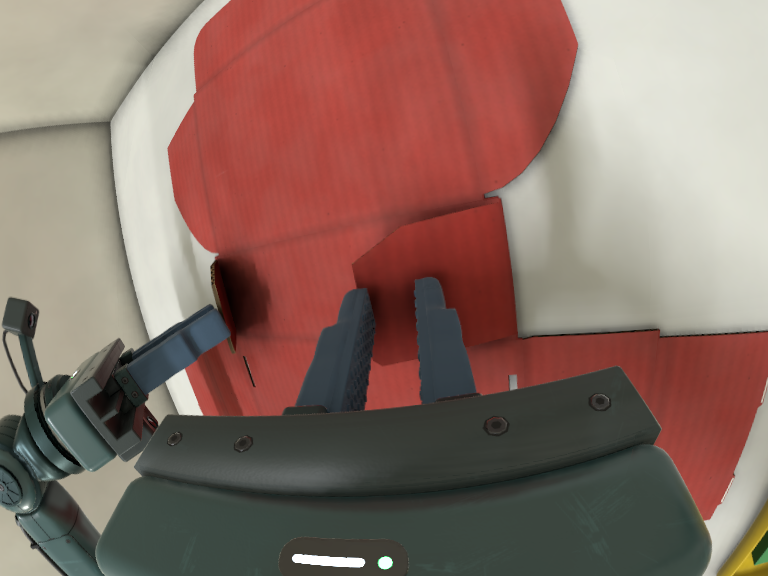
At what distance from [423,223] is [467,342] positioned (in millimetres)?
62

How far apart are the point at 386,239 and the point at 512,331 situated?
8.0 centimetres

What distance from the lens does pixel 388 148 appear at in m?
0.172

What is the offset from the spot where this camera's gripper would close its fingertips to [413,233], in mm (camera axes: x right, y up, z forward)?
(9, 31, 0)

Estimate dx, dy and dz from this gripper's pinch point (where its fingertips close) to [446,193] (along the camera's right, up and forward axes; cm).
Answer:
(2.7, 5.4, 1.1)

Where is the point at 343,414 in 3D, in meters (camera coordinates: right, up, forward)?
(-0.008, -0.026, 0.066)

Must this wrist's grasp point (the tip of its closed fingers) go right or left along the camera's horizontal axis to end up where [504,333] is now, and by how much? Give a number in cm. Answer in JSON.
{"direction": "right", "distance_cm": 5.7}

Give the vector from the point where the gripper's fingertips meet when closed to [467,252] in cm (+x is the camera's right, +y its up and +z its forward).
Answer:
(3.4, 2.3, 0.3)

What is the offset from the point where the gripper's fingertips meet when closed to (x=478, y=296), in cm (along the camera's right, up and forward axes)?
(4.1, 0.3, 0.7)

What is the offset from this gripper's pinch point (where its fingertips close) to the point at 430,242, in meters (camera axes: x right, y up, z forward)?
(0.016, 0.027, 0.001)

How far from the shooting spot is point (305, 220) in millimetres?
212

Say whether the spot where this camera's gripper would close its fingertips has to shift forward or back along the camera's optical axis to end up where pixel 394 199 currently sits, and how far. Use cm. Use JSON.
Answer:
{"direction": "forward", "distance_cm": 2.6}

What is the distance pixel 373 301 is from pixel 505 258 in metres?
0.067

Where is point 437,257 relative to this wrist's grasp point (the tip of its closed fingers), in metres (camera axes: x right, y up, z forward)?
(0.020, 0.021, 0.002)

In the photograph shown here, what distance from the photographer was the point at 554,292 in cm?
15.3

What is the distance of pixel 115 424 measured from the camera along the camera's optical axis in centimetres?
14.5

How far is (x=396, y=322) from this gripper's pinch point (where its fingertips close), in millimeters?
12

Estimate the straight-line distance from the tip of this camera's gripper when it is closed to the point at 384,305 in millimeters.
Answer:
7

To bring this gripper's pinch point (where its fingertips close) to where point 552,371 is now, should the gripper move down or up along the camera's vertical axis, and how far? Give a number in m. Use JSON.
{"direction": "down", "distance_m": 0.037}

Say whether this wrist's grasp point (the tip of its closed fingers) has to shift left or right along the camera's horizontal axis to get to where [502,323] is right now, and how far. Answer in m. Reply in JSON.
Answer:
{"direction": "right", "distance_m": 0.055}
